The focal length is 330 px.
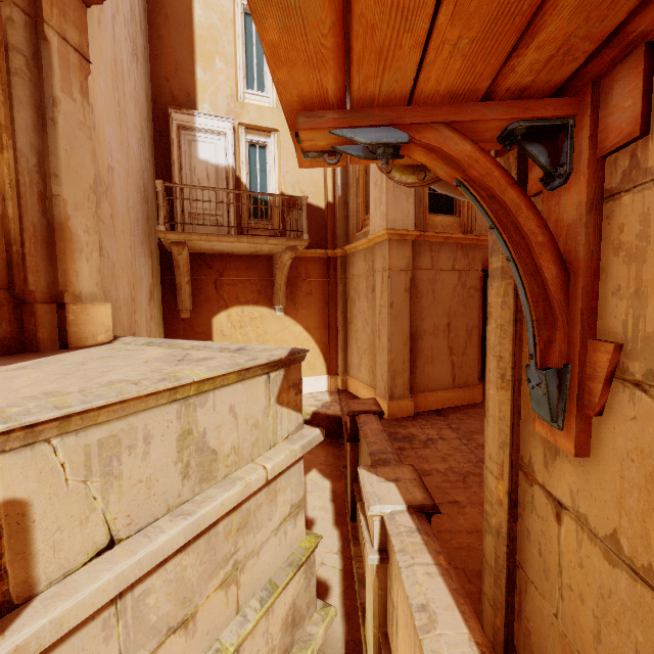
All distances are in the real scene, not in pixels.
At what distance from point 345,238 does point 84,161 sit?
285 inches

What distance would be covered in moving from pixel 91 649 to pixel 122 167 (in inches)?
275

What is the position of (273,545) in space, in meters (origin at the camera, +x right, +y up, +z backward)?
(-0.52, -2.12, -3.18)

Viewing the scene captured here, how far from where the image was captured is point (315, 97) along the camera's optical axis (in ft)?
4.43

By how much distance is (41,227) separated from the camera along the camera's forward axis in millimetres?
3834

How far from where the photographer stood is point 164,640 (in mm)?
2170

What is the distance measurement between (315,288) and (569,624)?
9719 millimetres

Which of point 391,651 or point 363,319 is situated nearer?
point 391,651

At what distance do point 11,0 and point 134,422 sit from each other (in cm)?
488

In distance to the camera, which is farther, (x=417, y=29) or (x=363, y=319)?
(x=363, y=319)

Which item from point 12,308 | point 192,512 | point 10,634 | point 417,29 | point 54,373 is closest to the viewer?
point 417,29

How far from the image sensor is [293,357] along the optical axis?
334 centimetres

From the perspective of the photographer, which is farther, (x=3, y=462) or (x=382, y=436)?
(x=382, y=436)

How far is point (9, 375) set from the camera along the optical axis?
251 centimetres

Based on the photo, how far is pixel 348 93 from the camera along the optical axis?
4.82 ft

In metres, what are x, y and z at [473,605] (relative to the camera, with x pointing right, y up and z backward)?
(1.40, -2.65, -3.11)

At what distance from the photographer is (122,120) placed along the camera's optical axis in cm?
627

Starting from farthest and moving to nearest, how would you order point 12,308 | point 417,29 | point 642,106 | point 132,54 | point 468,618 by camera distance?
point 132,54 → point 12,308 → point 468,618 → point 642,106 → point 417,29

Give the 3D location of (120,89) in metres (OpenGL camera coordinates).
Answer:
(-3.93, 4.51, -6.21)

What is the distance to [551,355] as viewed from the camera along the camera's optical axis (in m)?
1.46

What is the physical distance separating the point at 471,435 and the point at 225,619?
231 inches

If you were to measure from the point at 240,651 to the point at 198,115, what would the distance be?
10949 millimetres

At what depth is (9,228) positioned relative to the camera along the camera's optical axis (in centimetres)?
360
